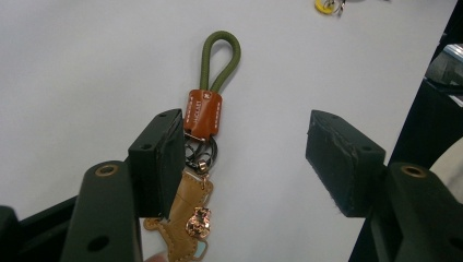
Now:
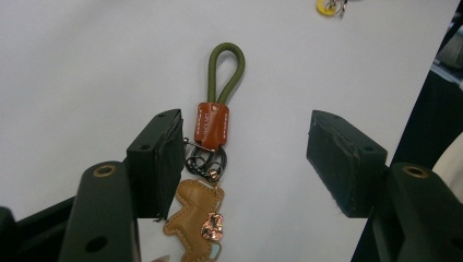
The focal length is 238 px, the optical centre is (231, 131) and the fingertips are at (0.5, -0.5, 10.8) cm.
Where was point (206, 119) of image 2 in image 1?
[197, 107]
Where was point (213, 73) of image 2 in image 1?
[207, 60]
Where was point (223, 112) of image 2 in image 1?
[215, 101]
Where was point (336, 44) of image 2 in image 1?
[335, 41]
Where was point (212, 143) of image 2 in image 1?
[202, 133]
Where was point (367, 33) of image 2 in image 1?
[365, 33]
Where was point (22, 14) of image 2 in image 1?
out of view
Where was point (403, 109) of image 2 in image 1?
[401, 109]
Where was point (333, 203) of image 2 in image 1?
[331, 203]
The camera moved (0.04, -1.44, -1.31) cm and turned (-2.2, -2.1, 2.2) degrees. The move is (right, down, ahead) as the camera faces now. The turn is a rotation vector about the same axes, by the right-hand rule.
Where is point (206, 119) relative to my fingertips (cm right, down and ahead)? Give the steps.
In image 1: (197, 107)
Lens distortion: small
Corrected for the turn = (197, 107) rotated by (2.2, 2.1, -2.2) degrees = (205, 99)
Shift in y = 99 - 119 = -20 px
Pixels from centre = 99 - 131 = -32 px
Depth = (focal length * move down - pixels from centre * move ahead) / shift = (238 * (-1.44) - (-32) * (-1.31)) / (-20) = (-342.72 - 41.92) / (-20) = -384.64 / (-20) = 19.2 cm
Right of the camera = (x - centre x) * depth / focal length = (206 - 231) * 19.2 / 238 = -2.0 cm
Down from the camera = (y - centre y) * depth / focal length = (119 - 131) * 19.2 / 238 = -1.0 cm
Offset = (right, down, depth) - fingertips = (-2.0, -1.0, 19.2) - (0.5, -0.5, 10.8) = (-2.5, -0.5, 8.4) cm
Between the fingers? no
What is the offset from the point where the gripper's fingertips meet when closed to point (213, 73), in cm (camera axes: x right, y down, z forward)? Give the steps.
In image 1: (207, 60)
Lens distortion: small
Corrected for the turn = (207, 60) rotated by (2.2, 2.1, -2.2) degrees = (213, 51)
Shift in y = 51 - 73 = -22 px
Pixels from centre = 51 - 131 = -80 px
Depth = (focal length * move down - pixels from centre * move ahead) / shift = (238 * (-1.44) - (-80) * (-1.31)) / (-22) = (-342.72 - 104.8) / (-22) = -447.52 / (-22) = 20.3 cm
Right of the camera = (x - centre x) * depth / focal length = (213 - 231) * 20.3 / 238 = -1.5 cm
Down from the camera = (y - centre y) * depth / focal length = (73 - 131) * 20.3 / 238 = -4.9 cm
Offset = (right, down, depth) - fingertips = (-1.5, -4.9, 20.3) - (0.5, -0.5, 10.8) = (-2.0, -4.4, 9.5) cm
Between the fingers? no
